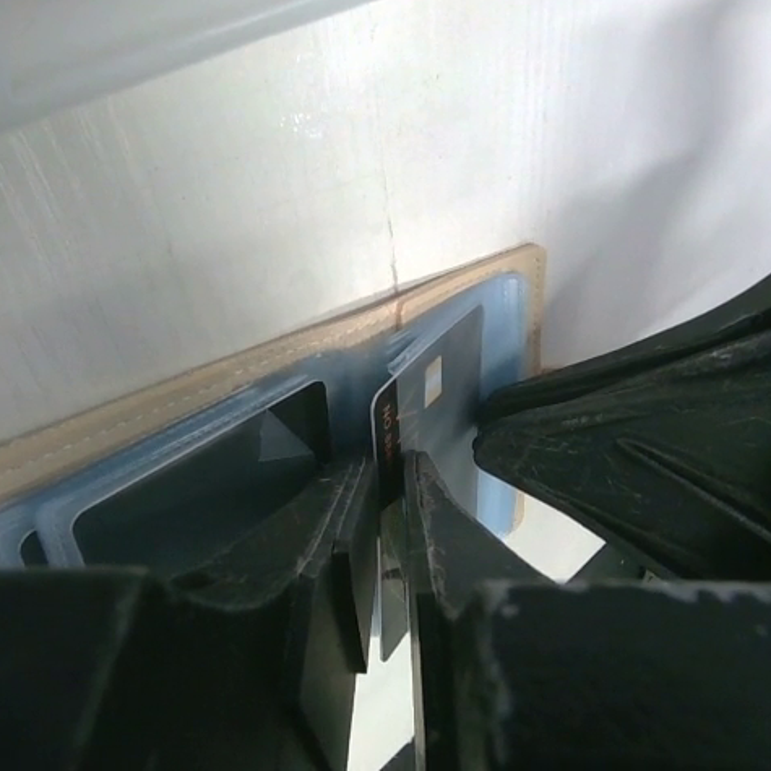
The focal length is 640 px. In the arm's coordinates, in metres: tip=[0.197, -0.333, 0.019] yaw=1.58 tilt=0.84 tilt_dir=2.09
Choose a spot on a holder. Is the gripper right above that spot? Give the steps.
Holder: at (528, 309)
Spot straight below the gripper: (364, 441)
Offset right in the image ≈ 0.063 m
Offset up in the image ≈ 0.016 m
Image right, in the arm's axes = (cos(yaw), sin(yaw)) = (cos(1.58), sin(1.58)) = (-0.009, 1.000)
Image up, in the arm's axes = (-sin(yaw), cos(yaw)) = (-1.000, -0.009)
Move = offset right × image right + offset up × image up = 0.063 × (-0.009, 1.000) + 0.016 × (-1.000, -0.009) = (-0.017, 0.063) m
Target = tip + move = (0.197, -0.333) + (-0.017, 0.063) = (0.180, -0.270) m
Length of the move = √((-0.017)² + 0.063²) = 0.065 m
Lined up (within 0.02 m)? 0.065 ≥ 0.02, so no
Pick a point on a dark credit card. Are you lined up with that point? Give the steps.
Dark credit card: at (442, 374)
Spot straight below the gripper: (364, 441)
Offset right in the image ≈ 0.021 m
Offset up in the image ≈ 0.013 m
Image right, in the arm's axes = (cos(yaw), sin(yaw)) = (cos(1.58), sin(1.58)) = (-0.009, 1.000)
Image up, in the arm's axes = (-sin(yaw), cos(yaw)) = (-1.000, -0.009)
Move = offset right × image right + offset up × image up = 0.021 × (-0.009, 1.000) + 0.013 × (-1.000, -0.009) = (-0.013, 0.021) m
Target = tip + move = (0.197, -0.333) + (-0.013, 0.021) = (0.184, -0.312) m
Length of the move = √((-0.013)² + 0.021²) = 0.025 m
Lined up (within 0.02 m)? 0.025 ≥ 0.02, so no
